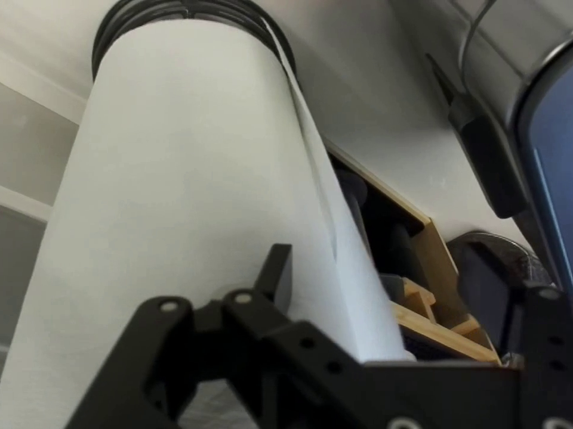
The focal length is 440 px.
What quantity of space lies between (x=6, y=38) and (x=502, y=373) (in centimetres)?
38.5

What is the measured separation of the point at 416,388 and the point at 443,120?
396 millimetres

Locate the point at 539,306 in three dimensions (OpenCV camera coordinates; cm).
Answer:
(6.8, 2.5, 11.6)

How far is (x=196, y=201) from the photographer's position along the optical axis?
178mm

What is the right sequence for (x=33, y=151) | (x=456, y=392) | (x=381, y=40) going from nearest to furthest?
(x=456, y=392)
(x=33, y=151)
(x=381, y=40)

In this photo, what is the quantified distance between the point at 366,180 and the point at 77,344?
367mm

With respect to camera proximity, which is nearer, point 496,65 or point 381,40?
point 496,65

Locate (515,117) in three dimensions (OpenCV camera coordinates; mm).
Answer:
(89, -38, 169)

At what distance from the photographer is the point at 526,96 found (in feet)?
0.533

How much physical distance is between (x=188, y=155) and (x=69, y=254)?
0.062 m

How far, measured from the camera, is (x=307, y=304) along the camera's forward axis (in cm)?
16.1

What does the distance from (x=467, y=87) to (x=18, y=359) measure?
0.710 feet

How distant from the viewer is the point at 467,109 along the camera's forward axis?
237mm

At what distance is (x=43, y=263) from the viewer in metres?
0.169

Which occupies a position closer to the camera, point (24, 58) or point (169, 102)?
point (169, 102)

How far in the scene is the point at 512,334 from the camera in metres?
0.135

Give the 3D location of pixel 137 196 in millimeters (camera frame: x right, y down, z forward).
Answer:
(-60, -7, 178)

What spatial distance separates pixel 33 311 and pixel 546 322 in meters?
0.161

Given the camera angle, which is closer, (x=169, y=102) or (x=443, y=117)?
(x=169, y=102)

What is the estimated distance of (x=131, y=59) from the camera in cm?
23.3

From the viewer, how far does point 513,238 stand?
1.915 feet

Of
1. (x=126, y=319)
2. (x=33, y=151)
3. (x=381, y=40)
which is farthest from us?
(x=381, y=40)

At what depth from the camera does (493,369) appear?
9.4cm
